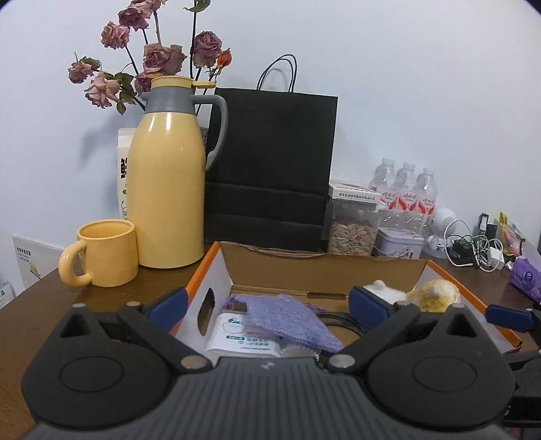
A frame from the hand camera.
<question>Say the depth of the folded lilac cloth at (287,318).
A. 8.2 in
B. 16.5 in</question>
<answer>A</answer>
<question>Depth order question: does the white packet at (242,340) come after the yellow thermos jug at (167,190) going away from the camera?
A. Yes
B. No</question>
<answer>B</answer>
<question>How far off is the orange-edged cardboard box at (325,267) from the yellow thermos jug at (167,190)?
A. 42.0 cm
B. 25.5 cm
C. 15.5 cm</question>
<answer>B</answer>
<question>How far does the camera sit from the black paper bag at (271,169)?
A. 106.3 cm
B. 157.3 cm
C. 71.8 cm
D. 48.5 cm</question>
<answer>D</answer>
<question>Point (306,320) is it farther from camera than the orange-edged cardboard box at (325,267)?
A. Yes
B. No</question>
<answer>B</answer>
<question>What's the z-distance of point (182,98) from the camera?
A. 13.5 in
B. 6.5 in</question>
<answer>A</answer>
